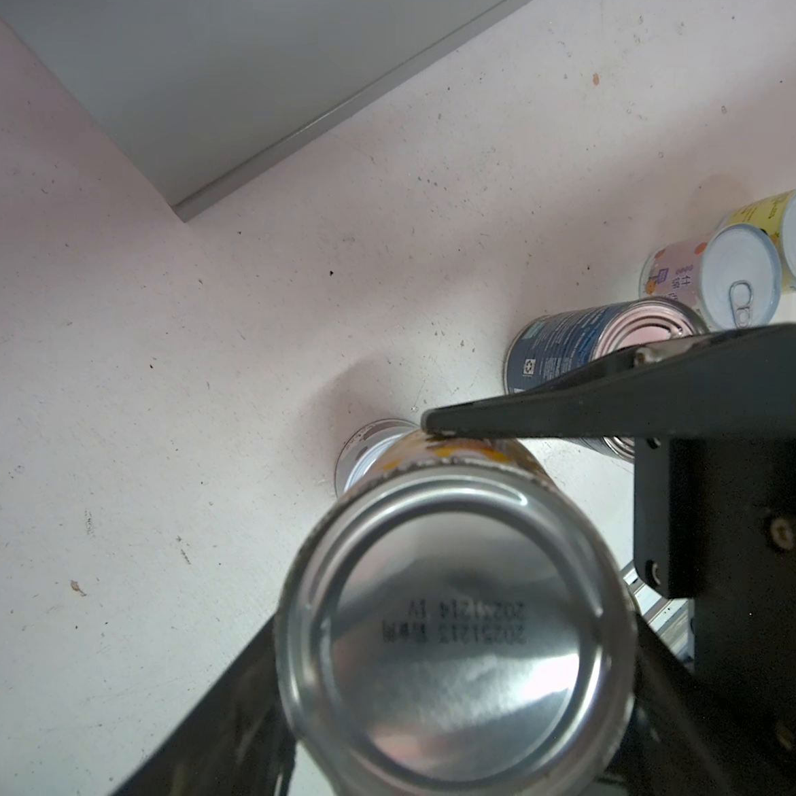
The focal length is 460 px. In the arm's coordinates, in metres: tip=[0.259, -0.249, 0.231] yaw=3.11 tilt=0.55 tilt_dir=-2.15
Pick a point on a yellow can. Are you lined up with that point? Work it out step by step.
Yellow can: at (453, 616)
Going straight down, the gripper lands at: (449, 644)
Error right in the picture: about -0.003 m
Error up in the picture: about 0.012 m
Picture right, in the arm's axes = (cos(yaw), sin(yaw)) = (cos(3.11), sin(3.11)) = (-1.000, 0.032)
Picture up, in the arm's axes = (-sin(yaw), cos(yaw)) = (-0.032, -1.000)
Move = error right * picture right + error up * picture up = -0.003 * (-1.000, 0.032) + 0.012 * (-0.032, -1.000) = (0.003, -0.012) m
Goal = tip + move = (0.259, -0.249) + (0.003, -0.012) = (0.262, -0.261) m
Distance to move = sqrt(0.003^2 + (-0.012)^2) = 0.012 m
Lined up (within 0.02 m)? 0.012 < 0.02, so yes
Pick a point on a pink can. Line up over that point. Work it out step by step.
Pink can: at (678, 277)
Going straight down, the gripper lands at: (449, 644)
Error right in the picture: about 0.231 m
Error up in the picture: about 0.119 m
Picture right, in the arm's axes = (cos(yaw), sin(yaw)) = (cos(3.11), sin(3.11)) = (-1.000, 0.032)
Picture up, in the arm's axes = (-sin(yaw), cos(yaw)) = (-0.032, -1.000)
Move = error right * picture right + error up * picture up = 0.231 * (-1.000, 0.032) + 0.119 * (-0.032, -1.000) = (-0.235, -0.112) m
Goal = tip + move = (0.259, -0.249) + (-0.235, -0.112) = (0.024, -0.361) m
Distance to move = sqrt((-0.235)^2 + (-0.112)^2) = 0.260 m
Already lined up (within 0.02 m)? 0.260 >= 0.02, so no
